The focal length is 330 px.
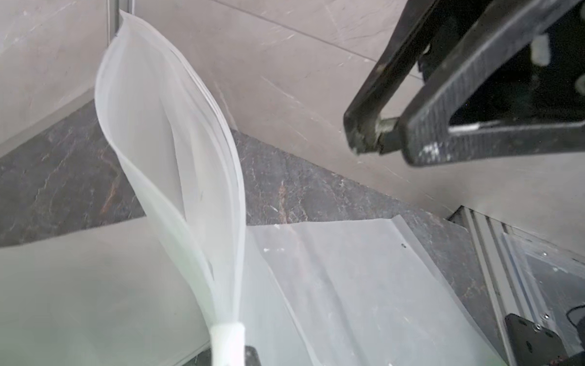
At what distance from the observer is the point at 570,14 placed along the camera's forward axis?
114 mm

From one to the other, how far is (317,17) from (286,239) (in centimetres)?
34.6

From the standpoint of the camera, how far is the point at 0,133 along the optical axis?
1.336 ft

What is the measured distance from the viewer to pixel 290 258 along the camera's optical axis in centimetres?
45.0

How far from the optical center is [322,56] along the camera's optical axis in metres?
0.591

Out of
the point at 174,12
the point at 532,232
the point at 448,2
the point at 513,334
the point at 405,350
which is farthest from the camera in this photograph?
the point at 532,232

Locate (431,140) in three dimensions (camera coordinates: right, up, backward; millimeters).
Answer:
(40, 12, -107)

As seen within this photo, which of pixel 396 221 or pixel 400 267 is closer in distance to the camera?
pixel 400 267

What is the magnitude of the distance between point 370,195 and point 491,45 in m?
0.532

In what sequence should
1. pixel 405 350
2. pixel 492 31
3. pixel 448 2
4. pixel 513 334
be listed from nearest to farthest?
pixel 492 31 → pixel 448 2 → pixel 405 350 → pixel 513 334

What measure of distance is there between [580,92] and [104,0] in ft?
2.178

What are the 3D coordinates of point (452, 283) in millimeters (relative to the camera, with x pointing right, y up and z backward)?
(230, -139, -534)

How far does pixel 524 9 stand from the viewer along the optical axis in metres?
0.101

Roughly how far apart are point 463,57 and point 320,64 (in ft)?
1.715

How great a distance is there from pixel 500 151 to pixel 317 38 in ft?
1.676

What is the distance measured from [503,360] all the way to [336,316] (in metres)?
0.220

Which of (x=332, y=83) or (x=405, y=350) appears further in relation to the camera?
(x=332, y=83)

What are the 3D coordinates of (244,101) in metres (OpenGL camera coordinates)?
(-0.101, 0.155, -0.658)

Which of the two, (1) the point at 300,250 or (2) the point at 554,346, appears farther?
(2) the point at 554,346

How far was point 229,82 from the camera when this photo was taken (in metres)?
0.641

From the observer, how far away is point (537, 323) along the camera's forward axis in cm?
53.4

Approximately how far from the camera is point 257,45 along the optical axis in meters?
0.596

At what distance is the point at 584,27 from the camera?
0.112 metres
